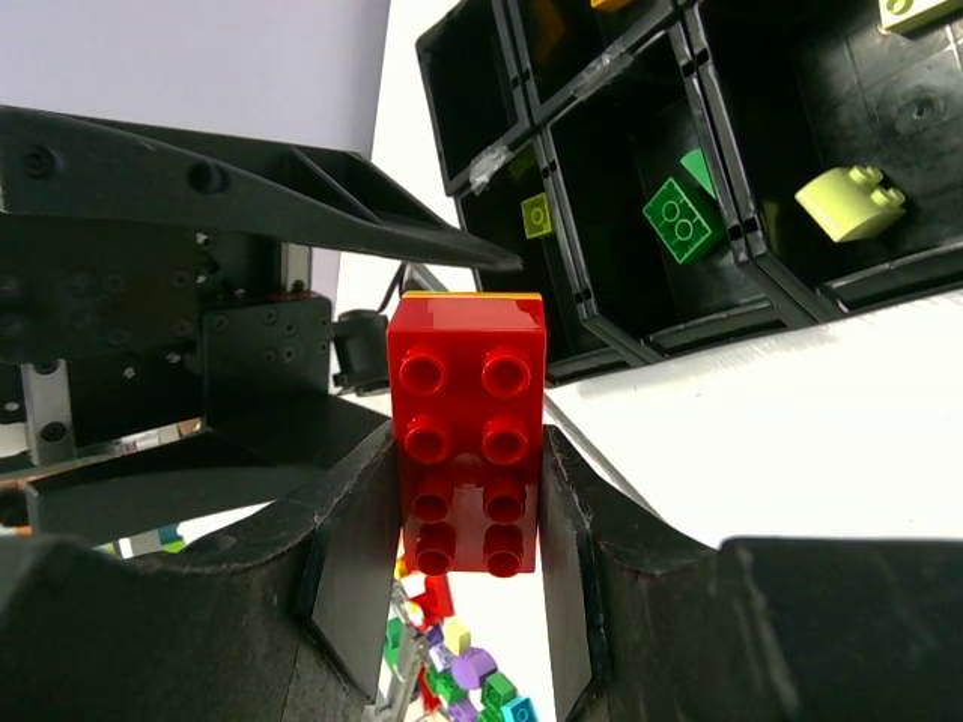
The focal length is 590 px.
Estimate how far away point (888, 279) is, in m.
0.278
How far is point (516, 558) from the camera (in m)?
0.144
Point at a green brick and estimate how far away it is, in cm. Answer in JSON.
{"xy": [677, 218], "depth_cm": 38.5}
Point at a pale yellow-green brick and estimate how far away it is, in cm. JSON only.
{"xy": [850, 203], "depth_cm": 28.4}
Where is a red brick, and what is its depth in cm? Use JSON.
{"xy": [467, 391], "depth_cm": 12.7}
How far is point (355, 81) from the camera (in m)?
0.751
